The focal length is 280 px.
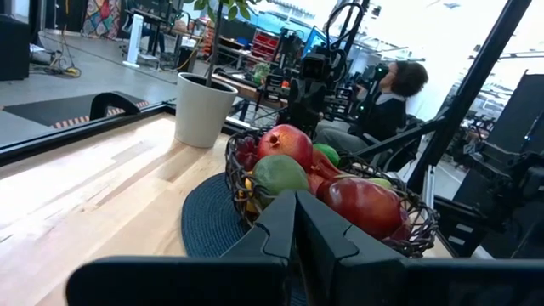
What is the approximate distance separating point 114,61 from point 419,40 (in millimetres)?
5347

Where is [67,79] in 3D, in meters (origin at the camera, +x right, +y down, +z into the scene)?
(-2.502, -0.920, 3.302)

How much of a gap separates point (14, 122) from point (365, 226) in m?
2.765

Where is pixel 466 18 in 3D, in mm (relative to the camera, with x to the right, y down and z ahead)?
(3010, -2142, 4252)

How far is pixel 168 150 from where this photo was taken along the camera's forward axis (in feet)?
1.844

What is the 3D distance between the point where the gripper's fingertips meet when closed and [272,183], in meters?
0.198

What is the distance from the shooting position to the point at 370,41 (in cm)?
497.1

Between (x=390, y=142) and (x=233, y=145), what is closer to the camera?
(x=233, y=145)

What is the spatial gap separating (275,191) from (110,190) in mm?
247

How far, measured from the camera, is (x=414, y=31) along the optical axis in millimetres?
4649

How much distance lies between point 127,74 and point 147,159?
4655 millimetres

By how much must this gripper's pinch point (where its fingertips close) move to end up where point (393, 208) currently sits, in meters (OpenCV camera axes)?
(0.117, 0.038, 0.183)

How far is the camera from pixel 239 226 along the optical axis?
39.7cm

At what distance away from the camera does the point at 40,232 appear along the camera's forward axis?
0.286 m

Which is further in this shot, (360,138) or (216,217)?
(360,138)

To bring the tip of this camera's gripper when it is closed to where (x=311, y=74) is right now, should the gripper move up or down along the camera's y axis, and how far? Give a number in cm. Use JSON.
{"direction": "up", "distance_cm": 19.2}

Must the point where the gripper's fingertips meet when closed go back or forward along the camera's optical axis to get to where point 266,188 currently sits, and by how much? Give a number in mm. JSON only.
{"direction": "forward", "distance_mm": 198}

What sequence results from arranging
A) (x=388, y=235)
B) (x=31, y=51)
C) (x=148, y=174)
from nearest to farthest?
(x=388, y=235) < (x=148, y=174) < (x=31, y=51)

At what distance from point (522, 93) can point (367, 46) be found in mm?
2763

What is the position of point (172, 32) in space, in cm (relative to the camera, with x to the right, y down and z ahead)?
(-191.5, -233.0, 519.6)

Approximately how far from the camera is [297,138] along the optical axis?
38.8 cm

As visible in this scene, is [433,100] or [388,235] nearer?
[388,235]

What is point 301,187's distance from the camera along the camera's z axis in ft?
1.028

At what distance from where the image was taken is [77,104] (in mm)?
2747

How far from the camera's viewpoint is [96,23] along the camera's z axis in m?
5.358

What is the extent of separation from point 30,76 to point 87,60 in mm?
1455

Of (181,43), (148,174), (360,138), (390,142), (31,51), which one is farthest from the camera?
(181,43)
